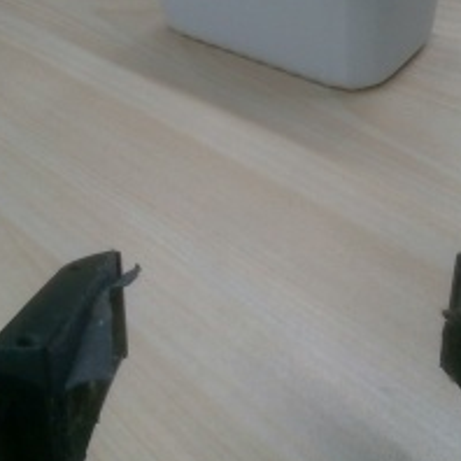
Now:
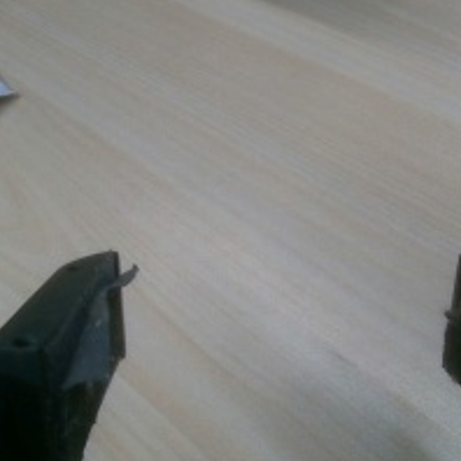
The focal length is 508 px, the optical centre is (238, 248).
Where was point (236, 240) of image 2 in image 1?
[200, 398]
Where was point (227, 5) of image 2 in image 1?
[201, 121]
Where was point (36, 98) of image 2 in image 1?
[6, 223]
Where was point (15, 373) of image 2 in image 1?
on the gripper
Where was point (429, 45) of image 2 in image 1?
[404, 169]
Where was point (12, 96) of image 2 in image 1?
out of view
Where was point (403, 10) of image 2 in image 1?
[378, 129]
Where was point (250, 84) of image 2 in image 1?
[221, 212]
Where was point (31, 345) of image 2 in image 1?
on the gripper
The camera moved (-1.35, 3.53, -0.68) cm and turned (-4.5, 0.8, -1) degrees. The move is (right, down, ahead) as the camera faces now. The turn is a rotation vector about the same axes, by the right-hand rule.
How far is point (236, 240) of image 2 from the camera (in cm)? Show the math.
Match in image 1: (200, 398)
Lens distortion: small
With the camera's turn undone = (200, 398) rotated by (4.5, -0.8, 1) degrees = (191, 355)
Disparity in y = 355 - 240 = 115 px
Pixels from centre = 355 - 248 = 107 px
Depth = (focal length * move down - pixels from centre * move ahead) / disparity = (508 * 3.53 - 107 * (-0.68)) / 115 = (1793.24 - (-72.76)) / 115 = 1866 / 115 = 16.2 cm
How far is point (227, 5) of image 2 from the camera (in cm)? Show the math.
Match in image 1: (201, 121)
Lens distortion: small
With the camera's turn undone = (201, 121) rotated by (4.5, -0.8, 1) degrees = (196, 77)
Disparity in y = 77 - 5 = 72 px
Pixels from centre = 77 - 248 = -171 px
Depth = (focal length * move down - pixels from centre * move ahead) / disparity = (508 * 3.53 - (-171) * (-0.68)) / 72 = (1793.24 - 116.28) / 72 = 1676.96 / 72 = 23.3 cm
